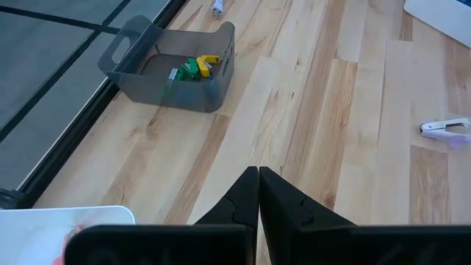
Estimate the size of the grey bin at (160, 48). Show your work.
Physical size ≈ 21.2 cm
Opposite edges: (99, 59), (233, 68)
Size in pixels = √((233 − 99)² + (68 − 59)²) = 134 px
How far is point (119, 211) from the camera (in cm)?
24.9
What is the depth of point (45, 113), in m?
1.558
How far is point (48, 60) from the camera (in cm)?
183.4
